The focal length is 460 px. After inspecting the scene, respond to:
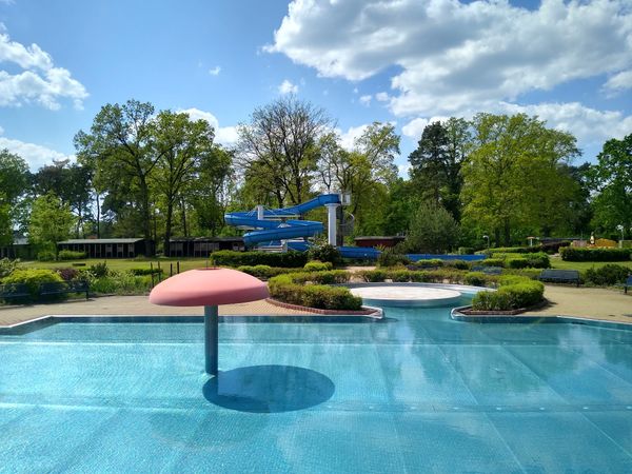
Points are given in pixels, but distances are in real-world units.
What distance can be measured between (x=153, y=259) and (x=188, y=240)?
30.9 ft

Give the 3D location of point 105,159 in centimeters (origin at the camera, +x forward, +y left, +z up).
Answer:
(4753, 2182, 804)

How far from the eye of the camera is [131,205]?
6719cm

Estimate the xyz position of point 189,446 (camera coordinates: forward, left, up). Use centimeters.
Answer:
(562, 156, -257)

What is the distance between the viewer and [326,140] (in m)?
44.2

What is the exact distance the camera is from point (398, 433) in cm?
593

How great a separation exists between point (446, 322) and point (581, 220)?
202 feet

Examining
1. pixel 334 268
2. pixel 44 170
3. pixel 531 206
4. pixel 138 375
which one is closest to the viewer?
pixel 138 375

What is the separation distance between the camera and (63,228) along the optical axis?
158 feet

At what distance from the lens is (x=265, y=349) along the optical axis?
9.97m

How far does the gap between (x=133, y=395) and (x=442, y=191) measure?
51.9m

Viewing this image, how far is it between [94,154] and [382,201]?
3031 cm

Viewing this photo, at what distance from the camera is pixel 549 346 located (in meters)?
10.3

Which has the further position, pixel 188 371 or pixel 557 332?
pixel 557 332

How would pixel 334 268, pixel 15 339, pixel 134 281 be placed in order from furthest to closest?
pixel 334 268 → pixel 134 281 → pixel 15 339

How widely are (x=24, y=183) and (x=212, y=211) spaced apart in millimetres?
27155

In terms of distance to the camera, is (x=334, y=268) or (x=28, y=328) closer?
(x=28, y=328)

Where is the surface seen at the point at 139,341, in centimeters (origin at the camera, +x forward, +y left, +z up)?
(1077, 415, -246)

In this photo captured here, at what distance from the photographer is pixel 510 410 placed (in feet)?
21.9

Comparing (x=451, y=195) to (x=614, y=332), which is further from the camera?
(x=451, y=195)

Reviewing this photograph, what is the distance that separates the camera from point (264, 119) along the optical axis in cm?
4434

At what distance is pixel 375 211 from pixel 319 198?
14455 millimetres

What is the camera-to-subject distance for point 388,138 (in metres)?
45.5
